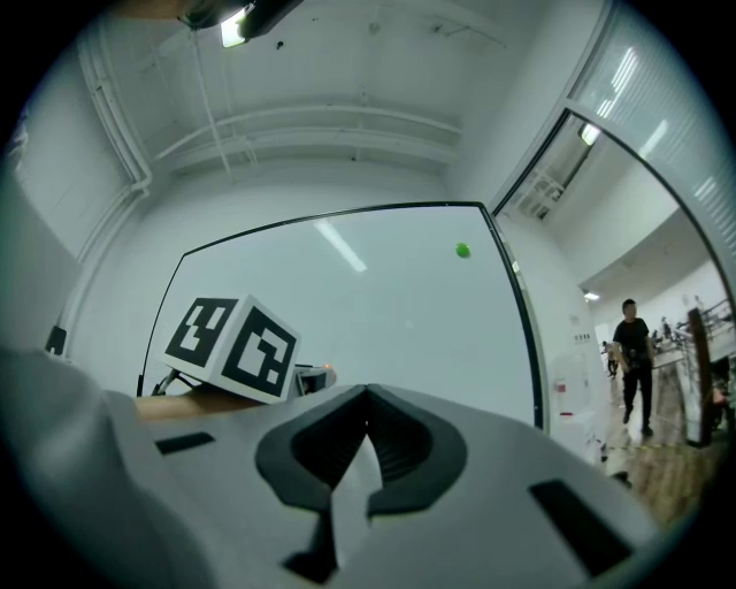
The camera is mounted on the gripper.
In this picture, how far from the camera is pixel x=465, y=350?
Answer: roughly 10.1 inches
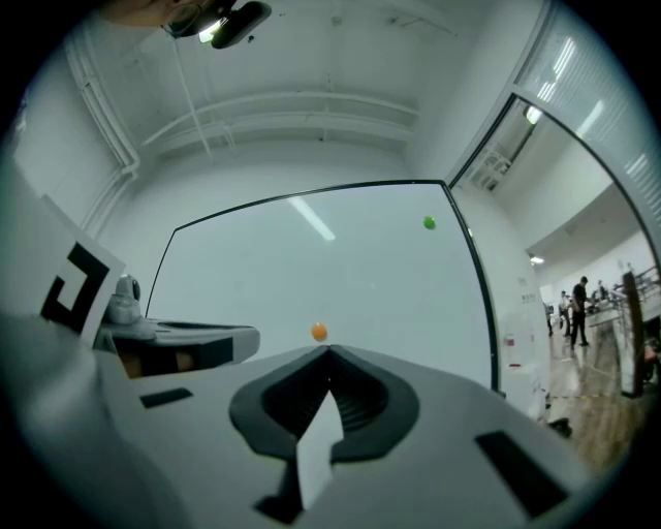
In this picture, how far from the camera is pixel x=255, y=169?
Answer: roughly 58.3 inches
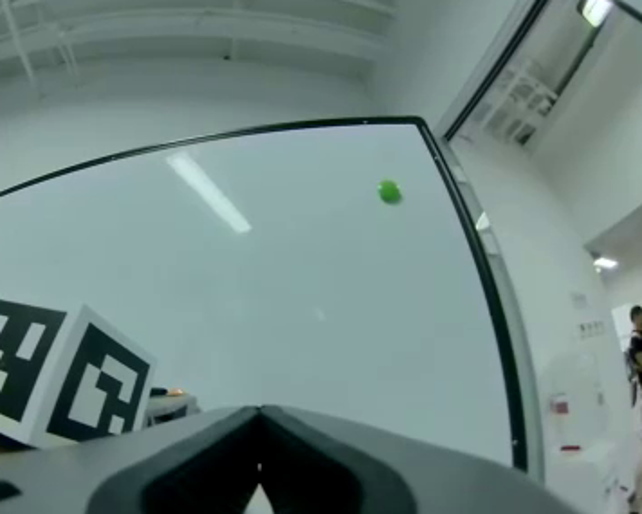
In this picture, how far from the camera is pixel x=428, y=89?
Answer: roughly 58.2 inches
